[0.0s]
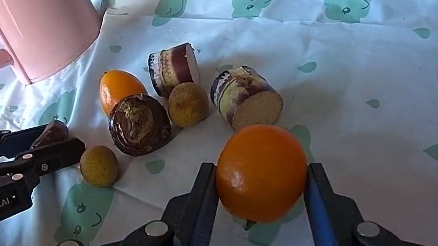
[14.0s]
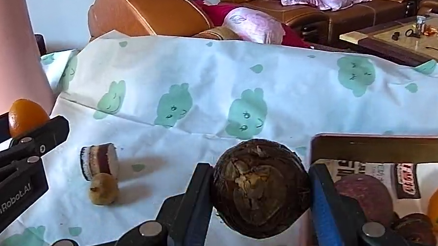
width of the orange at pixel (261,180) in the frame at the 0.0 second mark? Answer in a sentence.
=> It measures about 3.3cm.
